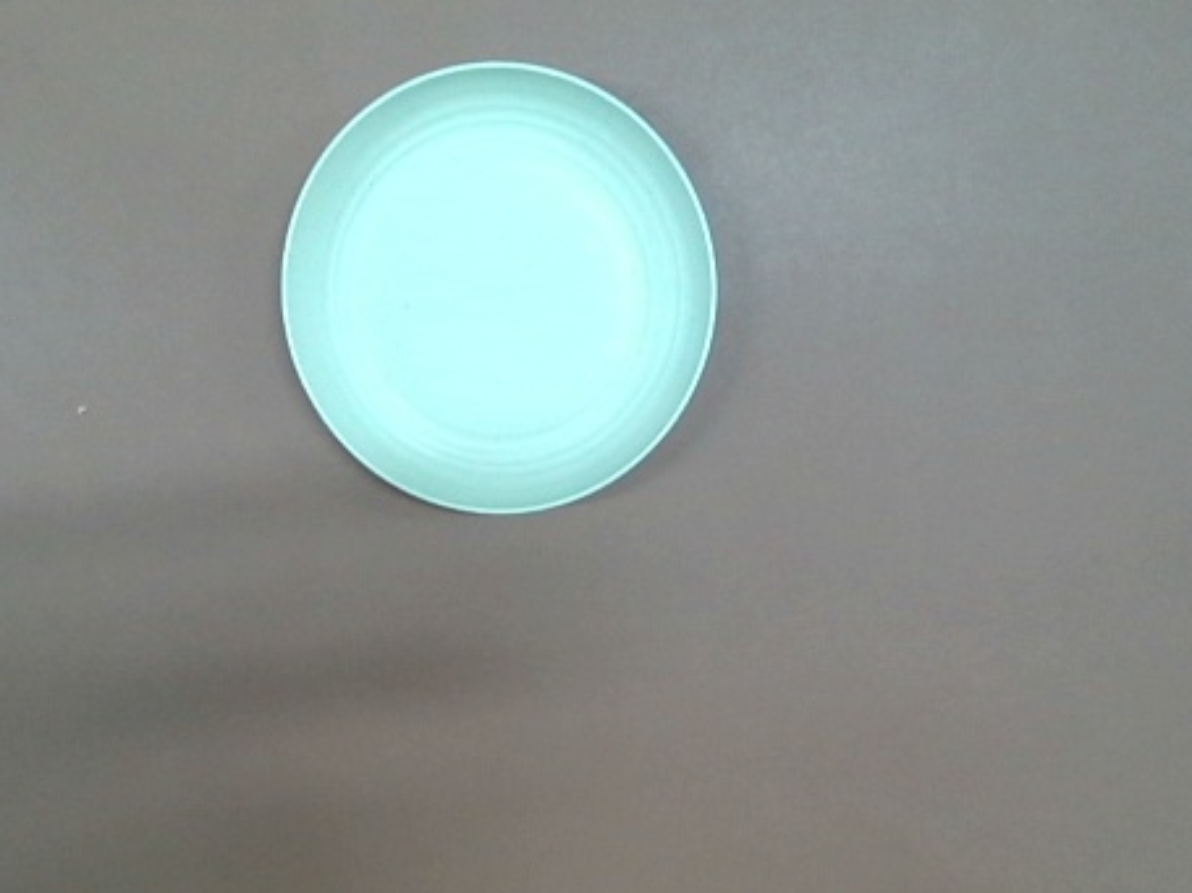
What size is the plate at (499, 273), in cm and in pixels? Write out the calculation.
Real size ≈ 22.2 cm
Edges: (500, 64), (500, 511)
Apparent size = 511 − 64 = 447 px
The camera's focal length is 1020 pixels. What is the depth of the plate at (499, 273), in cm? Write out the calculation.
Depth = focal length × real size / apparent size = 1020 × 22.2 / 447 = 50.7 cm
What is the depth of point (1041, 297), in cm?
53.4
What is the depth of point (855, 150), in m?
0.518
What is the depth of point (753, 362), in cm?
54.6
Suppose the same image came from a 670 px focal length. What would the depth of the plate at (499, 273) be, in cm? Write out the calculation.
Depth = focal length × real size / apparent size = 670 × 22.2 / 447 = 33.3 cm
